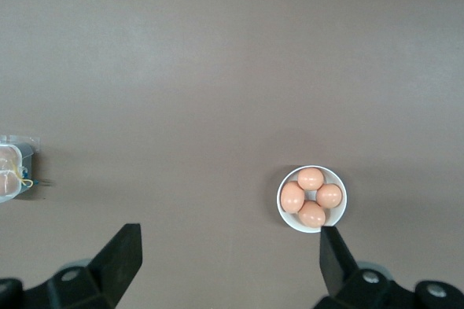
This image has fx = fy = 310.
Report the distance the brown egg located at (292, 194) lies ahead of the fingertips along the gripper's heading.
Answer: ~34.3 centimetres
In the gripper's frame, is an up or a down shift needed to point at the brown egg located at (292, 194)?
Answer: down
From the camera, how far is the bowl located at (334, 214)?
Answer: ~52.9 centimetres
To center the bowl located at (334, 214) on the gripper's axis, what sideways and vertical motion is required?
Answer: right by 15.5 centimetres, then down by 14.4 centimetres
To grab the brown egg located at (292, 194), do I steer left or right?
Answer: right
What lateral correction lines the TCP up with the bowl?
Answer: right by 15.5 centimetres
